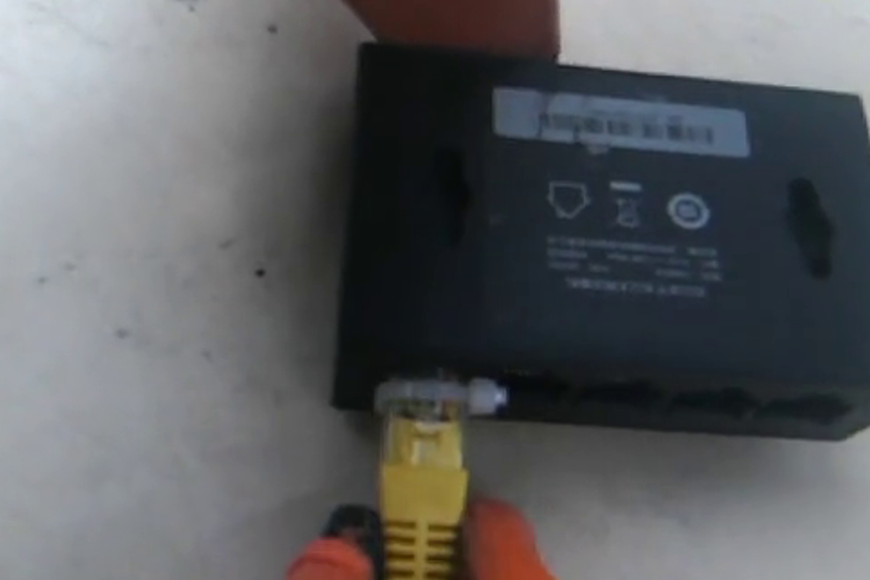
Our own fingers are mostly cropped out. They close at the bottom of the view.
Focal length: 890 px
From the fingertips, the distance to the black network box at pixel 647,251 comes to 53 millimetres.
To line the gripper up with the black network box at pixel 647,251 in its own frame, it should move 31 millimetres right and 39 millimetres up.
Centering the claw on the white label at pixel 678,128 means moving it 38 millimetres right and 54 millimetres up.
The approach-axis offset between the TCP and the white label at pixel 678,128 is 31 millimetres.
